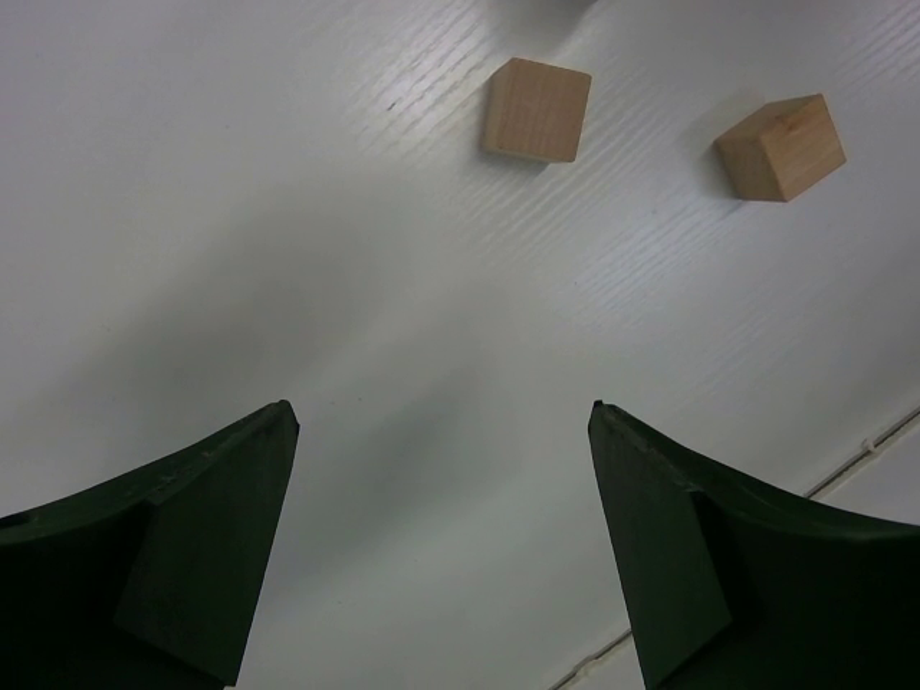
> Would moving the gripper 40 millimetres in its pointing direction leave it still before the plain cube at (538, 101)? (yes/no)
yes
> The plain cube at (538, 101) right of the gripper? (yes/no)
yes
